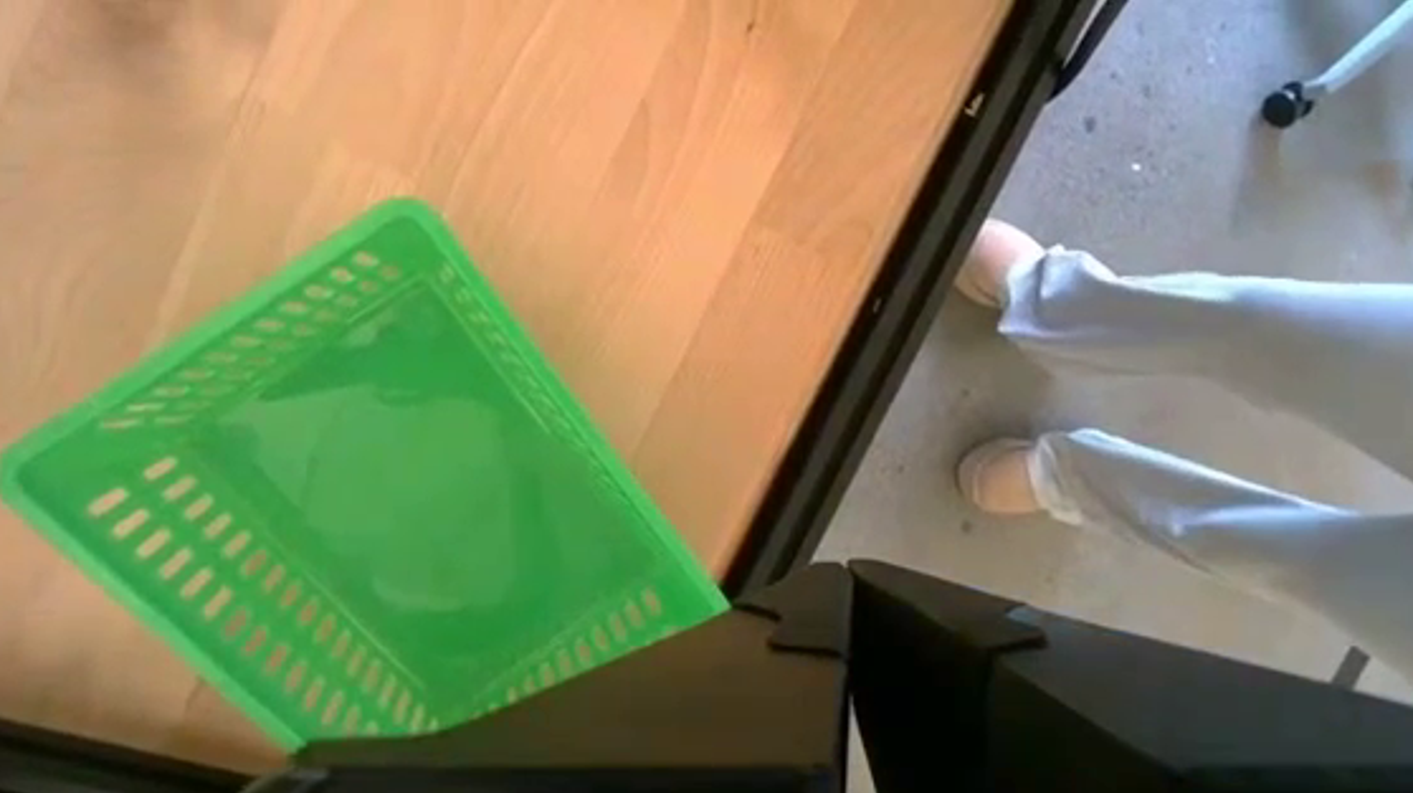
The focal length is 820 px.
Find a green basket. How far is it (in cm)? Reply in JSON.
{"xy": [338, 490], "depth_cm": 25.9}
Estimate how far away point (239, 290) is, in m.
0.24
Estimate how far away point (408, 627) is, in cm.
27.7
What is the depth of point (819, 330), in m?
0.30
